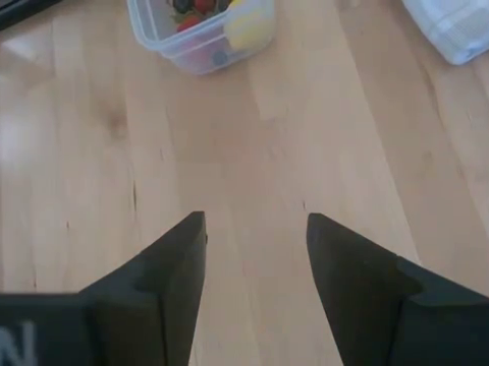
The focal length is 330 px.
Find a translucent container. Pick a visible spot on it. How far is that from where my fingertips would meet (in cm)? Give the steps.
Where the fingertips would meet: at (258, 238), depth: about 10.9 cm
Translucent container: at (203, 49), depth: about 28.4 cm
Ahead = object depth - fingertip depth = 28.4 - 10.9 = 17.5 cm
Right of the fingertips: about -3.0 cm
Down from the fingertips: about -13.2 cm
Total distance = sqrt(ahead^2 + right^2 + down^2) = sqrt(17.5^2 + (-3.0)^2 + (-13.2)^2) = 22.1 cm
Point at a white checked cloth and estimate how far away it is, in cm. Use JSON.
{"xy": [466, 25], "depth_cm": 24.2}
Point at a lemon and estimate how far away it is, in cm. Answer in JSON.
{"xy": [249, 26], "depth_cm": 27.3}
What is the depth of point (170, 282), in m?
0.069
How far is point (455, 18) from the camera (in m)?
0.245
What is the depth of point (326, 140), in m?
0.290
